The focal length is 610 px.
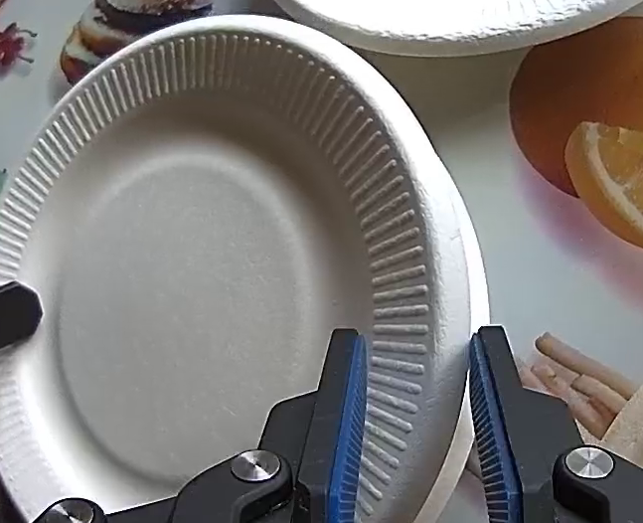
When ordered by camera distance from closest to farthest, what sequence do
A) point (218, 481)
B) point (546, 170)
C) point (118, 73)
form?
point (218, 481)
point (546, 170)
point (118, 73)

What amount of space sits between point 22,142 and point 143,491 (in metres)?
0.18

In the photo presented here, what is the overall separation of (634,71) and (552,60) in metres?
0.03

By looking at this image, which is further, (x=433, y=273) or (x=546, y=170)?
(x=546, y=170)

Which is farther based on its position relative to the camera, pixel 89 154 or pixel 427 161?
pixel 89 154

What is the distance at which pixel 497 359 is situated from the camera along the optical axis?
107mm

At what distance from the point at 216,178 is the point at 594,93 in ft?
0.36

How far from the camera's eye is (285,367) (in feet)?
0.49

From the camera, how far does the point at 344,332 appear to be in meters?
0.12

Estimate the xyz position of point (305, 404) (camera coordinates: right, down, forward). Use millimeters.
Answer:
(-3, 24, 103)

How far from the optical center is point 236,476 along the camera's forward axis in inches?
3.26

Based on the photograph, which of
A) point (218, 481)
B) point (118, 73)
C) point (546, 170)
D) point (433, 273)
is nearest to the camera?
point (218, 481)

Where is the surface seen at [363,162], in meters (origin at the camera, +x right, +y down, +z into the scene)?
(0.010, -0.023, 0.144)

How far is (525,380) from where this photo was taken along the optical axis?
5.55 inches

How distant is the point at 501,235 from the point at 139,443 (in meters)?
0.12

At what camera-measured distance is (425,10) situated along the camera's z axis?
172mm

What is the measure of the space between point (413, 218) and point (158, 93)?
0.310 ft

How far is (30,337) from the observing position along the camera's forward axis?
188 millimetres

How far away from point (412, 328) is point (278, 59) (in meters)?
0.08

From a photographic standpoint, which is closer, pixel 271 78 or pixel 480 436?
pixel 480 436

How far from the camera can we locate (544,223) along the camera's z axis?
151 millimetres

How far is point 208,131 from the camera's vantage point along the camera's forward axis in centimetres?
17.6

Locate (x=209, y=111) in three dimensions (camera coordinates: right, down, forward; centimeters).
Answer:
(-3.4, -4.3, 17.5)
